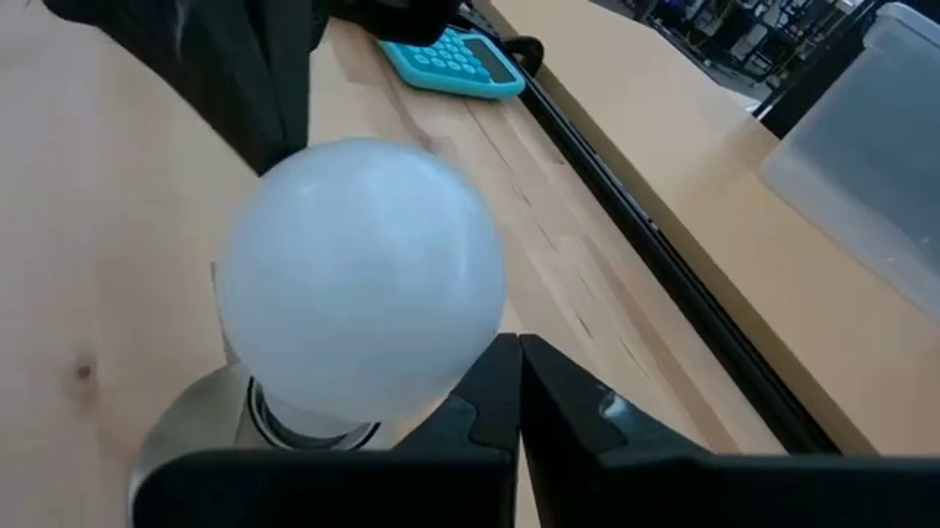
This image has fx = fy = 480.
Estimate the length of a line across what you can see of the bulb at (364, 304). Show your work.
Real size ≈ 5.4 cm
Edges: (333, 142), (387, 420)
Size in pixels = √((387 − 333)² + (420 − 142)²) = 283 px
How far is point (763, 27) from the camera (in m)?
4.286
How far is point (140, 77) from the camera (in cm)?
30.8
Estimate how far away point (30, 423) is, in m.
0.170
